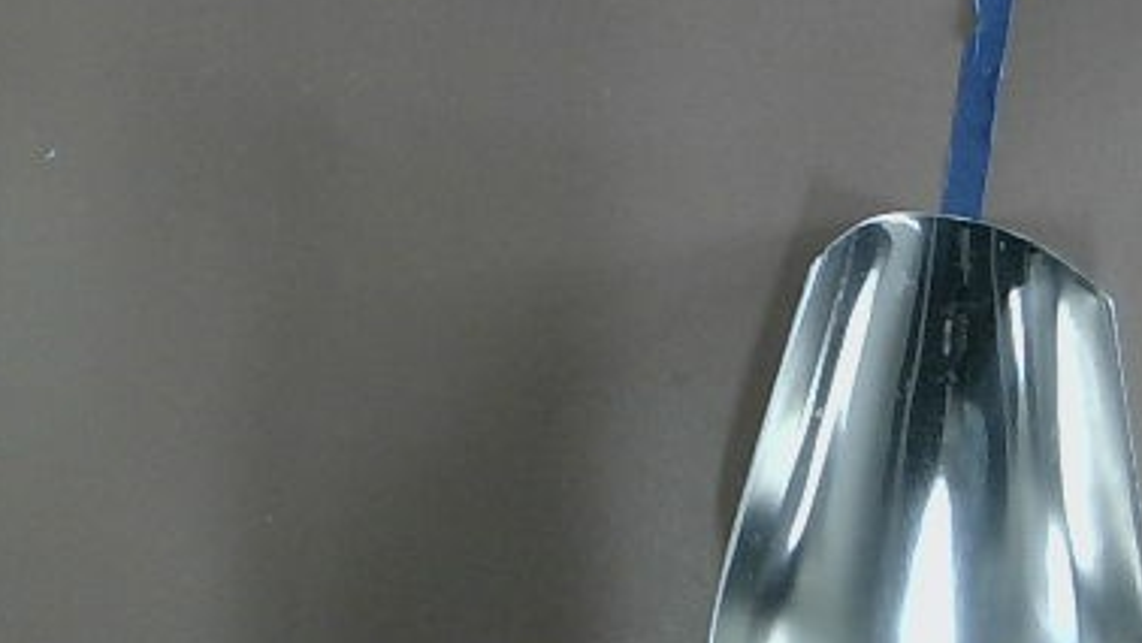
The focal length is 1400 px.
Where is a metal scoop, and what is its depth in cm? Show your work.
Position in the image: (932, 614)
Edges: (732, 541), (1137, 541)
Size in pixels = 1137 − 732 = 405 px
Actual size ≈ 9.2 cm
Depth = focal length × actual size / size in pixels = 1400 × 9.2 / 405 = 31.8 cm
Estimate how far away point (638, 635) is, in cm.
34.6
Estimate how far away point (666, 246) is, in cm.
34.3
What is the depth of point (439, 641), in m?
0.35
